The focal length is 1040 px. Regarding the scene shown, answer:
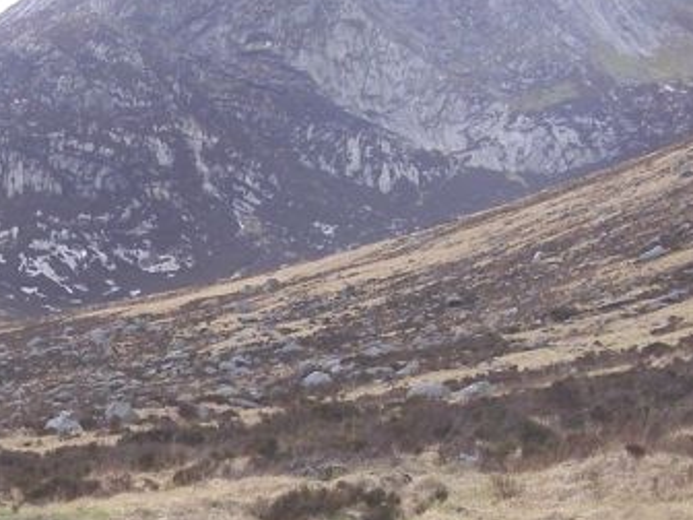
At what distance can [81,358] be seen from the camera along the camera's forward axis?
69286 mm

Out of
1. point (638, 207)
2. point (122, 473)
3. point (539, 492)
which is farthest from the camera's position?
point (638, 207)

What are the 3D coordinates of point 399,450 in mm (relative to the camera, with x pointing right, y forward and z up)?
(1315, 31103, -5394)

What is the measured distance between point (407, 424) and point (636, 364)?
8.80 m

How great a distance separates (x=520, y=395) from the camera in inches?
1409

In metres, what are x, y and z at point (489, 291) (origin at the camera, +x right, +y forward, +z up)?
(8.31, 67.38, -1.86)

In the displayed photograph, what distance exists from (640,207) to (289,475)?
56.3 m

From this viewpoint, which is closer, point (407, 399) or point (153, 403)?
point (407, 399)

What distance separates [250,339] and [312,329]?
3984 mm

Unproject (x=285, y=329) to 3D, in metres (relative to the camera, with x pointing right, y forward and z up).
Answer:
(-4.17, 69.62, -4.54)

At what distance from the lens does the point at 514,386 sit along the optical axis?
39.0 metres

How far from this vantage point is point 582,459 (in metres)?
26.2

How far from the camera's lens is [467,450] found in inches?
1179

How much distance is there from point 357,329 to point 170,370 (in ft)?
39.2

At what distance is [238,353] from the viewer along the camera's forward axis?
2457 inches

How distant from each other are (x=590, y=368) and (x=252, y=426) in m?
12.2

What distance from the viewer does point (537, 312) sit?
187 feet

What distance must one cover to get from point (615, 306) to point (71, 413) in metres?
25.9

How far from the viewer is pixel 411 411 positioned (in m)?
37.1

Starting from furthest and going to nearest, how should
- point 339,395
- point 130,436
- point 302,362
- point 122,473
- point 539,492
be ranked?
point 302,362, point 339,395, point 130,436, point 122,473, point 539,492

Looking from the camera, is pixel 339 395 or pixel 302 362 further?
pixel 302 362

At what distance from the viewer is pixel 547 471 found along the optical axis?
84.1 ft

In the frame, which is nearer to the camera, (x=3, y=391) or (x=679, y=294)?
(x=679, y=294)
